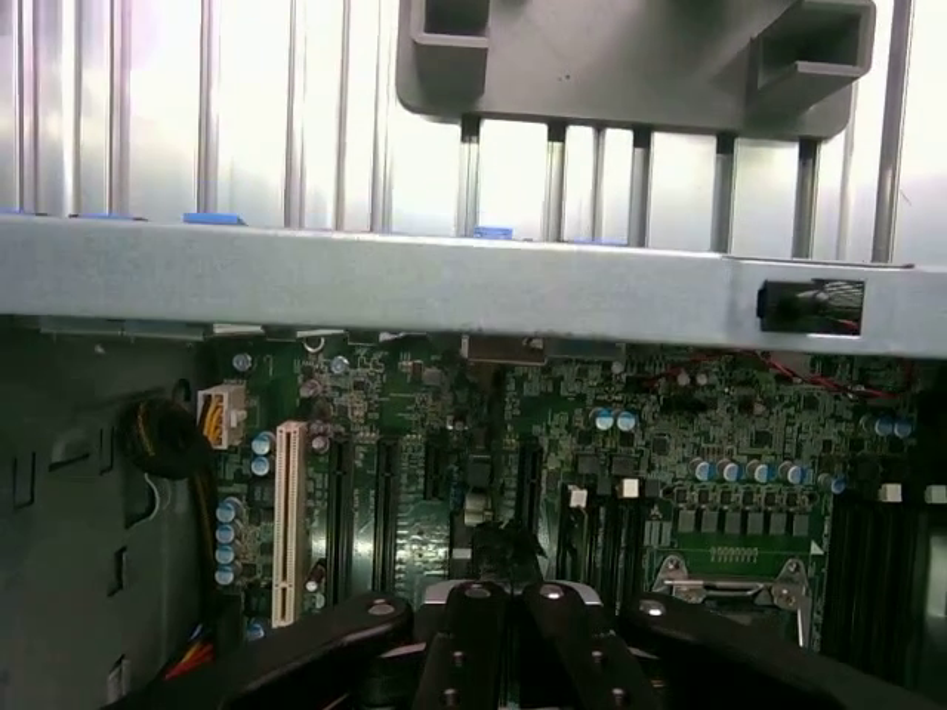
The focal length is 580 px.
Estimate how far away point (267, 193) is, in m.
0.262
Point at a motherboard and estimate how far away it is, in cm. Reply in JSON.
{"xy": [678, 472], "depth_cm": 25.8}
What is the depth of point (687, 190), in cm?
27.1
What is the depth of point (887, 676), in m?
0.266
